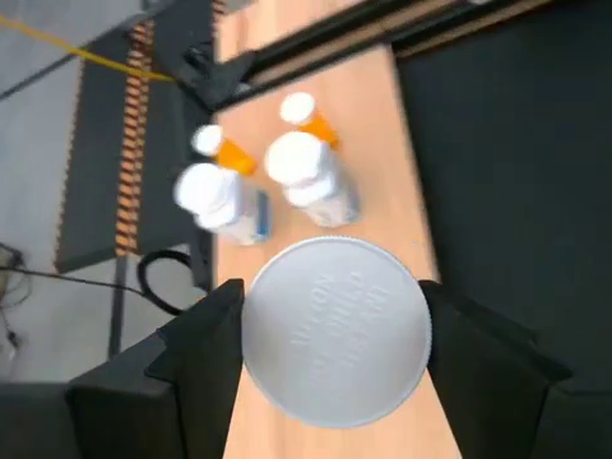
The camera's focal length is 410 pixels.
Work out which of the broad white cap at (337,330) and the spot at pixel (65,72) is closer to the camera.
the broad white cap at (337,330)

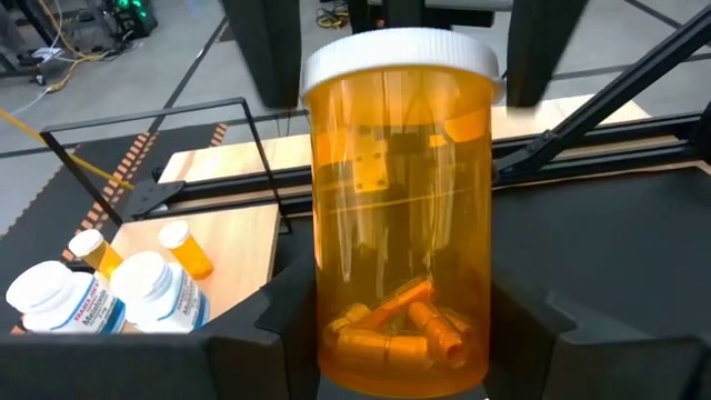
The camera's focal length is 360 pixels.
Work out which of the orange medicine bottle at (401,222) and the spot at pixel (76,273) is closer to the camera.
the orange medicine bottle at (401,222)

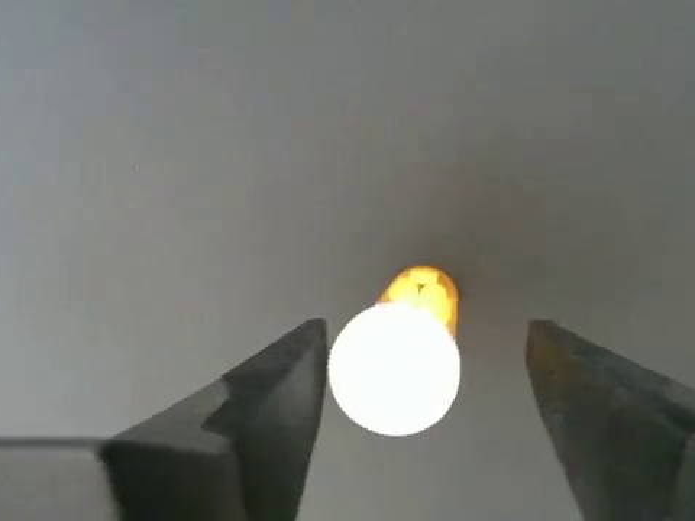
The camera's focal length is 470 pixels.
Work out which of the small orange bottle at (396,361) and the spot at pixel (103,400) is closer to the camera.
the small orange bottle at (396,361)

